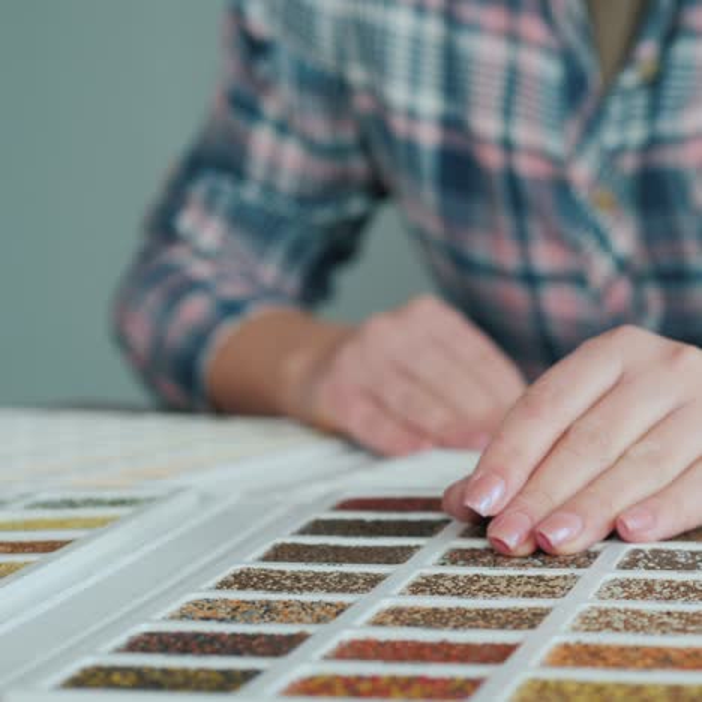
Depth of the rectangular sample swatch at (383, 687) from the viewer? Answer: roughly 55.0 centimetres
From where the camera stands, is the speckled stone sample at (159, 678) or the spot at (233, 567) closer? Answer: the speckled stone sample at (159, 678)
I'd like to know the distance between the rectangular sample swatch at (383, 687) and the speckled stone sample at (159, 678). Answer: roughly 6.3 centimetres
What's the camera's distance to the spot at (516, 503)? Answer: roughly 70.1 centimetres
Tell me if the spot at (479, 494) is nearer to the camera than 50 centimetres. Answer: no
